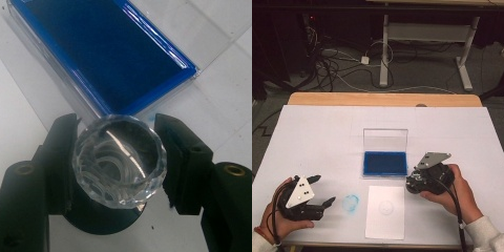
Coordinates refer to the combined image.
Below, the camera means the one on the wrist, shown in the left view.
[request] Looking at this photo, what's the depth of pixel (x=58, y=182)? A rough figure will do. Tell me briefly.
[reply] Around 3 in.
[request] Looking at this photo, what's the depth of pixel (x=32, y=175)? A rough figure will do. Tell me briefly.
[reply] Around 3 in.
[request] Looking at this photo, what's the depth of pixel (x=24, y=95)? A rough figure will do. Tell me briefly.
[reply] Around 6 in.
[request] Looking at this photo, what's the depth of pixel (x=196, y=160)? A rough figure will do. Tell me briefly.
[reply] Around 3 in.
